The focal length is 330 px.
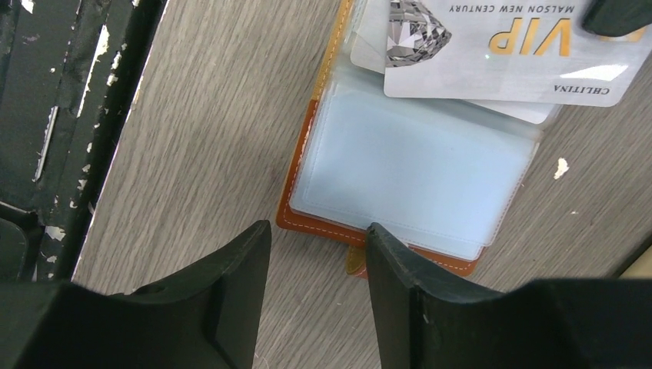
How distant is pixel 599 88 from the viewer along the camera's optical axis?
0.391 ft

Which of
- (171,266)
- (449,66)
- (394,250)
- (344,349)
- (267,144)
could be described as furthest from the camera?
(344,349)

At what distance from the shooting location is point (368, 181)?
14.4cm

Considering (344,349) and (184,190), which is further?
(344,349)

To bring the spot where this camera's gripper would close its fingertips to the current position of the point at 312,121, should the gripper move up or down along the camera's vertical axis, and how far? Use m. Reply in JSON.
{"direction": "up", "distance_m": 0.046}

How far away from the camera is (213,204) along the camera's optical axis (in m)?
0.161

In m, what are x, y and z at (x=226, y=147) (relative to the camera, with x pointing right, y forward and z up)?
(-0.044, 0.152, 0.019)

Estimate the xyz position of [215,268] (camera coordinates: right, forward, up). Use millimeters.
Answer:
(-29, 90, -22)

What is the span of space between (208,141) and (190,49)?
39 millimetres

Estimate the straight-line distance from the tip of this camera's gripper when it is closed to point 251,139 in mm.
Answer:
50

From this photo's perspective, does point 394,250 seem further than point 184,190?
No

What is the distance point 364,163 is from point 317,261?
0.205ft

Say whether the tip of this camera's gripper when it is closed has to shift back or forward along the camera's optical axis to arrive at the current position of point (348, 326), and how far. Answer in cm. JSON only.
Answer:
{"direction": "forward", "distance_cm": 4.1}

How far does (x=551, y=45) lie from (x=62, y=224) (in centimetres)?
22.5

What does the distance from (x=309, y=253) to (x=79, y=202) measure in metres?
0.114

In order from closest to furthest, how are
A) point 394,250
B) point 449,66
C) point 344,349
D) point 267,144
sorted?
point 394,250, point 449,66, point 267,144, point 344,349

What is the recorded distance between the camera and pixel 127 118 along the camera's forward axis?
0.146 m

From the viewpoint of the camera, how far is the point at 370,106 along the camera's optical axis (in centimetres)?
13.4

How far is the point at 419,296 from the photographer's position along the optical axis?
6.8 centimetres

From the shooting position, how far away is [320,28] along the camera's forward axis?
0.136 m

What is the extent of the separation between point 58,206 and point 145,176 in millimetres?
46

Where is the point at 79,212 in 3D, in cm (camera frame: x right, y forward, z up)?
(-11.8, 16.1, -1.2)

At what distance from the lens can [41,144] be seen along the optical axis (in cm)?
14.8

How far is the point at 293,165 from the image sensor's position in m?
0.142

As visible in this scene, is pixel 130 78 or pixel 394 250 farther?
pixel 130 78

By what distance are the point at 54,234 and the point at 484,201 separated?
207mm

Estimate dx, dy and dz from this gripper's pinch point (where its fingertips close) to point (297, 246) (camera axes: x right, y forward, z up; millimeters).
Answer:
(-9, 22, -12)
